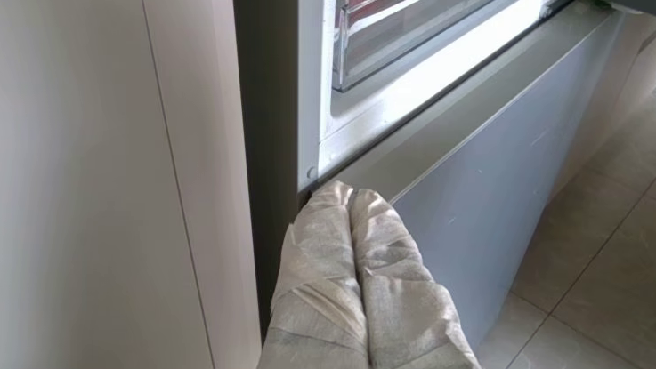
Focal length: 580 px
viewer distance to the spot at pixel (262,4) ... 15.4 inches.
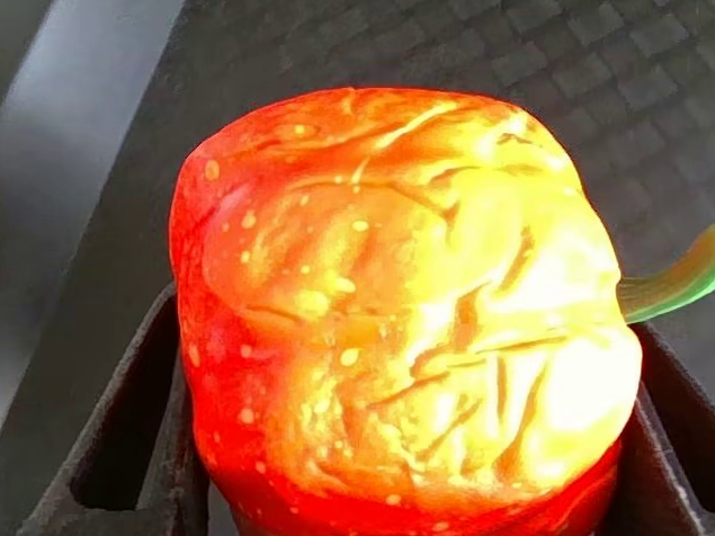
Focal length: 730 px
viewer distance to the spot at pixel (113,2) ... 8.4 inches.
